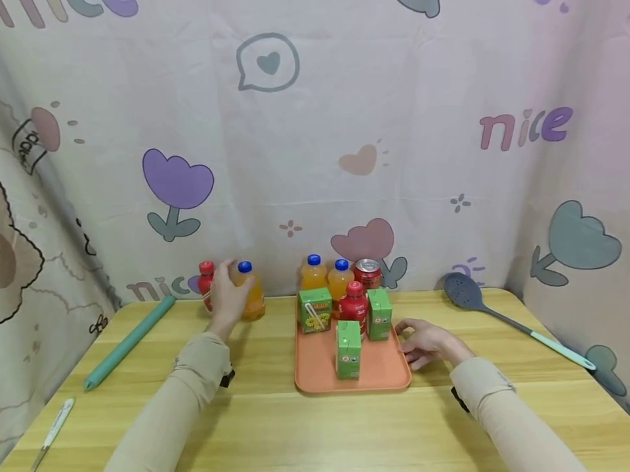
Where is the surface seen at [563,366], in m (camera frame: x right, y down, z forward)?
(0.471, 0.276, 0.585)

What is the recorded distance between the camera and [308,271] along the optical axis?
2.279 feet

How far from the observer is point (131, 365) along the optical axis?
0.591 m

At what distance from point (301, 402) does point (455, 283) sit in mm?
487

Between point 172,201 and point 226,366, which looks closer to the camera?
point 226,366

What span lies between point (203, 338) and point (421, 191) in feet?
1.753

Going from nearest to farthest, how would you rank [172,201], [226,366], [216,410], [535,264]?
1. [226,366]
2. [216,410]
3. [172,201]
4. [535,264]

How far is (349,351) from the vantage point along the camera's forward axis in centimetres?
52.6

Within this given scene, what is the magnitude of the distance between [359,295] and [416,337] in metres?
0.134

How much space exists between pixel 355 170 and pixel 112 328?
678mm

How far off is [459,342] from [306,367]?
0.287 meters

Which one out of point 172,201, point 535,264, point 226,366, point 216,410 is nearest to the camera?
point 226,366

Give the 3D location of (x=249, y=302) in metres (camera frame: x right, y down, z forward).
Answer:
(-0.148, 0.168, 0.686)

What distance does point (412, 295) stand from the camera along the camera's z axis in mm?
797

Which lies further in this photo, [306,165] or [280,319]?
[280,319]

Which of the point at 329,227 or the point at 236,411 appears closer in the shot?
the point at 236,411

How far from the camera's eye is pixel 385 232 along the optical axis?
723 mm

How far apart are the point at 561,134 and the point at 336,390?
0.706 metres

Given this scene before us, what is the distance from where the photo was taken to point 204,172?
1.971 ft

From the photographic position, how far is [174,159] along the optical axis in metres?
0.585

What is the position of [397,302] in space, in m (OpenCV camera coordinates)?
(0.212, 0.192, 0.785)

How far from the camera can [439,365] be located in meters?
0.588

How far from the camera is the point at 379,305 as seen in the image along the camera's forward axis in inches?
24.00
